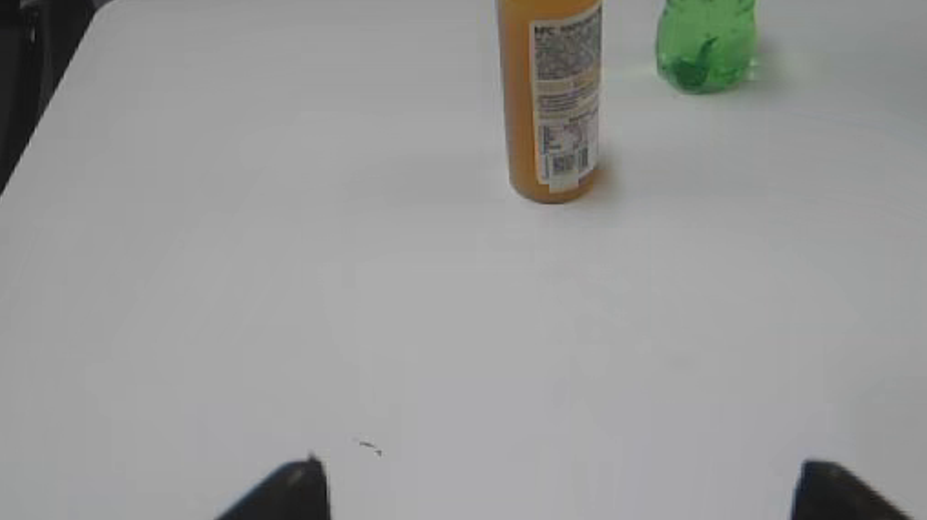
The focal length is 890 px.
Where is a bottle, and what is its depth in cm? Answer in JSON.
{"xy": [550, 62], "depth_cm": 43.5}
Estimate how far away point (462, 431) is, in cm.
40.4
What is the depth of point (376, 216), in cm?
50.1
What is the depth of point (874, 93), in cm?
57.2
